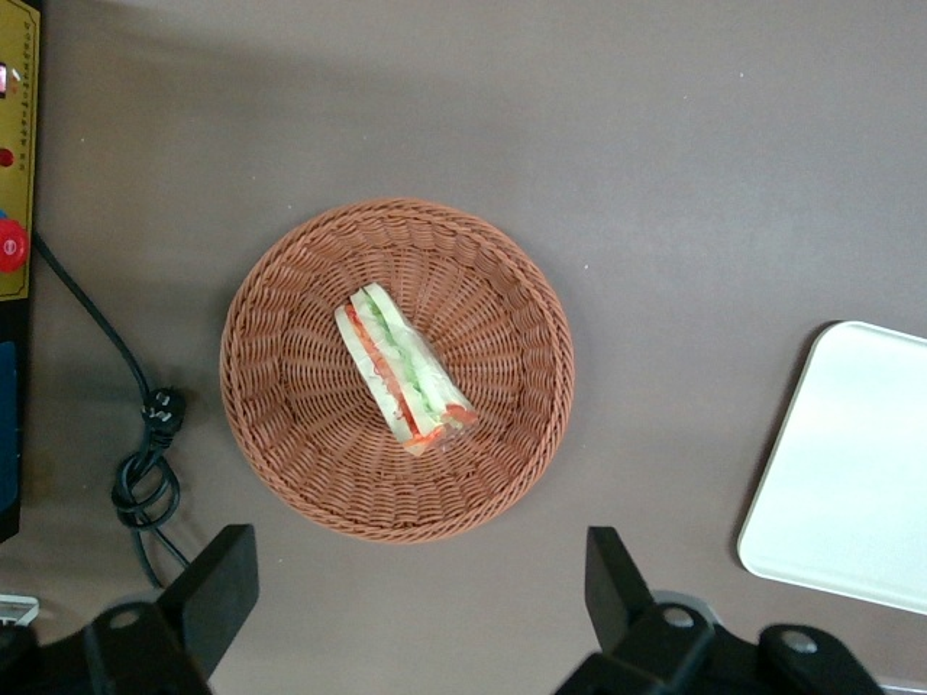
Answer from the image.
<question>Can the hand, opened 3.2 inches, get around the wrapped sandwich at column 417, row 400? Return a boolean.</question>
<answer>true</answer>
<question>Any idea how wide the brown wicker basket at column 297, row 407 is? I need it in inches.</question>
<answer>about 11.4 inches</answer>
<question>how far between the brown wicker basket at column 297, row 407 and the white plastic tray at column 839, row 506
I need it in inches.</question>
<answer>about 21.1 inches</answer>
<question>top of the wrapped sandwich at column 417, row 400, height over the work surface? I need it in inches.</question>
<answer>about 4.9 inches</answer>
